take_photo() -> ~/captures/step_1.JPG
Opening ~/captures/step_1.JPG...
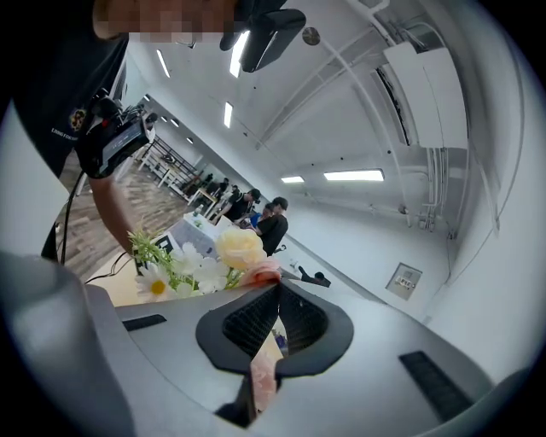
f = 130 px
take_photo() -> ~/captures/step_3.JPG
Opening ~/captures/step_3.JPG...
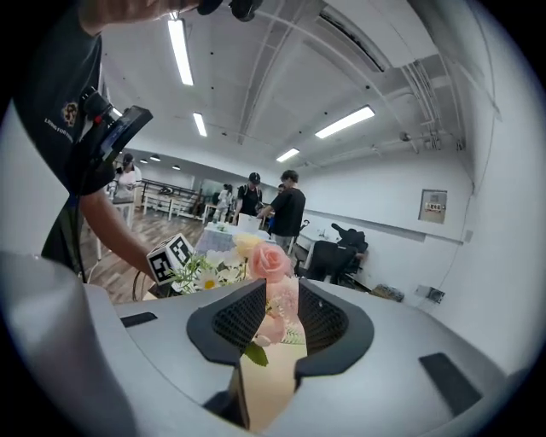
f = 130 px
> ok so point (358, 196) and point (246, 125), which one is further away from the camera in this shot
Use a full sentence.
Between point (358, 196) and point (246, 125), the more distant from the lens is point (246, 125).
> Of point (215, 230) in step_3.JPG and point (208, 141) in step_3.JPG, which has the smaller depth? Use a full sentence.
Point (215, 230) in step_3.JPG and point (208, 141) in step_3.JPG differ in depth, and the closer of them is point (215, 230) in step_3.JPG.
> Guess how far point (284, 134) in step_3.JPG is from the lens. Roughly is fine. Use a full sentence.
Point (284, 134) in step_3.JPG is at a depth of 3.4 m.
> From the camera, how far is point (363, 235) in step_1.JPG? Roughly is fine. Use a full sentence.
Point (363, 235) in step_1.JPG is at a depth of 2.6 m.
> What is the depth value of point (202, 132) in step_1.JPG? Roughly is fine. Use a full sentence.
Measured from the camera, point (202, 132) in step_1.JPG is 4.1 m away.
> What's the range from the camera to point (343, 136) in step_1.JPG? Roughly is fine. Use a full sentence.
From where the picture was taken, point (343, 136) in step_1.JPG is about 2.0 m away.
